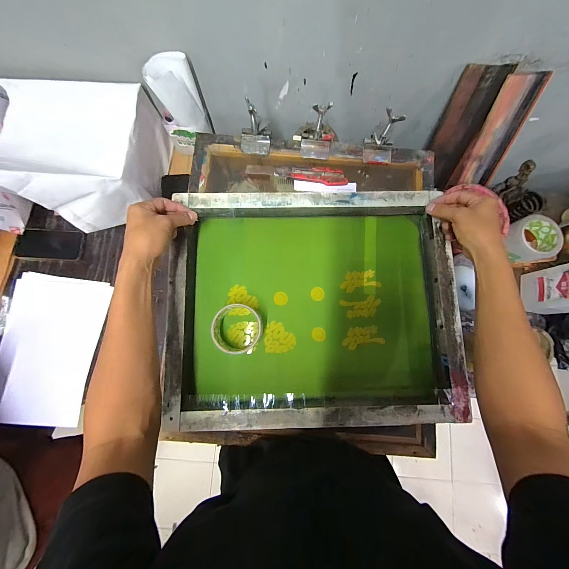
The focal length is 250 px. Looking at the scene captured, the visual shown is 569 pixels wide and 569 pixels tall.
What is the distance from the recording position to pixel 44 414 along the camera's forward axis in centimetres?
65.9

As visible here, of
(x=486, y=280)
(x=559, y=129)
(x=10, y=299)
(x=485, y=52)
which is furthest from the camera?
(x=10, y=299)

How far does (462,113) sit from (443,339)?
45.3 cm

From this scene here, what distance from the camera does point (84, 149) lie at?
638mm

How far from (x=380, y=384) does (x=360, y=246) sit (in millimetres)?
260

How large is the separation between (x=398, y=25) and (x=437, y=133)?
0.216 m

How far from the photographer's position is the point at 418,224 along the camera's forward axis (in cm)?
49.5

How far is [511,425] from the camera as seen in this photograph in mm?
294

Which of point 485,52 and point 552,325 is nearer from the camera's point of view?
point 485,52

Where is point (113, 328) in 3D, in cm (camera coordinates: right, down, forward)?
(-21.8, 5.6, 32.2)

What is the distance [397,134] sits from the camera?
618mm

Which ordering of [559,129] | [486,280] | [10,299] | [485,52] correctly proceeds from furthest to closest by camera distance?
[10,299], [559,129], [485,52], [486,280]

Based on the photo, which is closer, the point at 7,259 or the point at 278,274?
the point at 278,274

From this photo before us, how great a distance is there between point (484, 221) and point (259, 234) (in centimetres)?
36.5

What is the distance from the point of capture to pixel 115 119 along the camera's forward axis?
66.5cm

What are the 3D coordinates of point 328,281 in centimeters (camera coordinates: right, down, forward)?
(8.6, -0.6, 48.2)

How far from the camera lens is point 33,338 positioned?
645 millimetres

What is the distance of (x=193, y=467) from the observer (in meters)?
1.330

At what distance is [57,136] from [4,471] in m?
0.745

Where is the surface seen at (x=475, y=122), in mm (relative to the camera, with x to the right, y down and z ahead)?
(397, -337, 508)

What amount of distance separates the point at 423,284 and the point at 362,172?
1.052 ft

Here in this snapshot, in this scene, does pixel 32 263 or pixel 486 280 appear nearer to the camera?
pixel 486 280

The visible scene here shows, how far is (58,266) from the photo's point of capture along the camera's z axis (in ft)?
2.142
